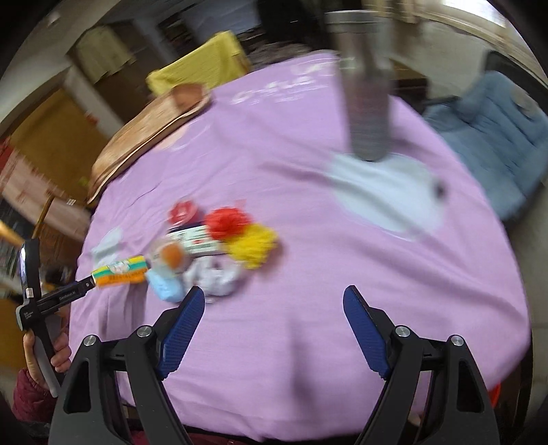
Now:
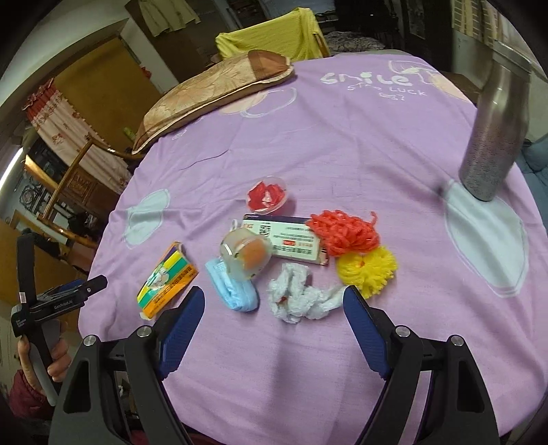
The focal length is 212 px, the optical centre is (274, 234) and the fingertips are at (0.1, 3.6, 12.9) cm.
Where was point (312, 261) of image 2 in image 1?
[216, 251]
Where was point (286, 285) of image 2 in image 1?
[194, 272]
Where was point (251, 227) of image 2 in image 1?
[173, 238]
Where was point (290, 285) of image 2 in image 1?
[199, 272]
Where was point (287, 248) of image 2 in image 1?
[198, 246]
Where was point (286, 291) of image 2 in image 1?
[196, 277]
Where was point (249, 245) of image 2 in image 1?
[165, 248]
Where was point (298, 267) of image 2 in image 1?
[205, 258]
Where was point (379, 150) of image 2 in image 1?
[267, 150]
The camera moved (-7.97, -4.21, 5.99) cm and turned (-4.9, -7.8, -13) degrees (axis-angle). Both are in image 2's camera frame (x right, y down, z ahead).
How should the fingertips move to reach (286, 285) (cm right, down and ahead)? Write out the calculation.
In image 1: (194, 272)
Lens distortion: too large to triangulate
Estimated depth ≈ 19.5 cm
Right of the camera = (x − centre x) × depth ÷ focal length = (286 − 274) × 19.5 ÷ 212 = 1.1 cm
Down from the camera = (y − centre y) × depth ÷ focal length = (285 − 234) × 19.5 ÷ 212 = 4.7 cm
From the fingertips = (right, down, depth) − fingertips = (1.1, 4.7, 19.5) − (0.1, 3.6, 12.9) = (1.0, 1.1, 6.6) cm
Between the fingers? no
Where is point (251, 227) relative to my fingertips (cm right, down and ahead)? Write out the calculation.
In image 1: (173, 238)
Lens distortion: too large to triangulate
Estimated depth ≈ 25.3 cm
Right of the camera = (x − centre x) × depth ÷ focal length = (251 − 274) × 25.3 ÷ 212 = -2.7 cm
Down from the camera = (y − centre y) × depth ÷ focal length = (227 − 234) × 25.3 ÷ 212 = -0.8 cm
From the fingertips = (right, down, depth) − fingertips = (-2.7, -0.8, 25.3) − (0.1, 3.6, 12.9) = (-2.8, -4.4, 12.4) cm
Between the fingers? no
